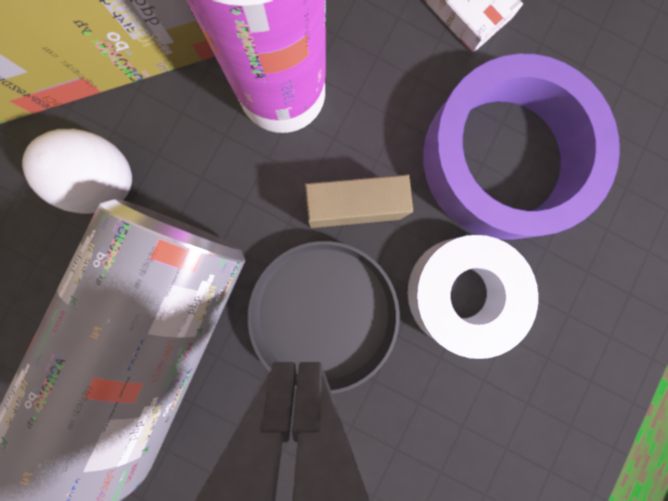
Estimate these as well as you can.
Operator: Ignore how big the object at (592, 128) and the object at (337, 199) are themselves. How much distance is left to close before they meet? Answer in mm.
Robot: 20 millimetres.
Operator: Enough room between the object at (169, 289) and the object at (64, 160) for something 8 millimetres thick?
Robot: Yes.
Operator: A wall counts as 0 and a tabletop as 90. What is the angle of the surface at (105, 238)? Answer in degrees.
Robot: 73 deg.
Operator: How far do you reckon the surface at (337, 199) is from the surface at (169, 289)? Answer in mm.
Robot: 87 millimetres.
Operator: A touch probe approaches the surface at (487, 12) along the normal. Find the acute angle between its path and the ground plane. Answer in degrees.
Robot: 90 deg.
